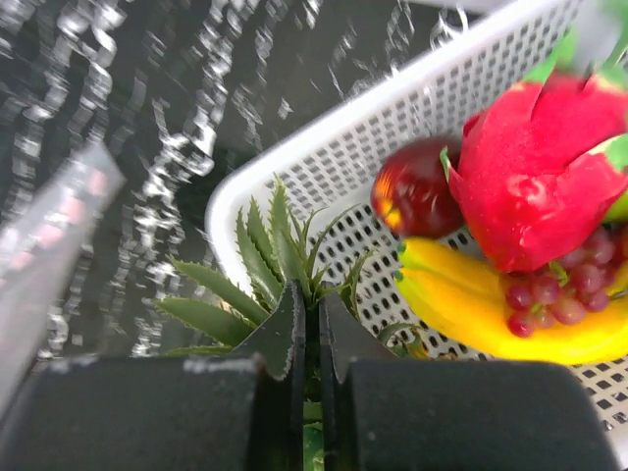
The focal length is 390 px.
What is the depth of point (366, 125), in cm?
26.1
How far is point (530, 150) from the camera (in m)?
0.20
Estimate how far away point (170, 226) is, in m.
0.38
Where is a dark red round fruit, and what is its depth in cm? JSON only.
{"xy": [413, 201], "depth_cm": 27.0}
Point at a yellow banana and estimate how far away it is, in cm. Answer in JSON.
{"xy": [467, 316], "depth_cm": 25.7}
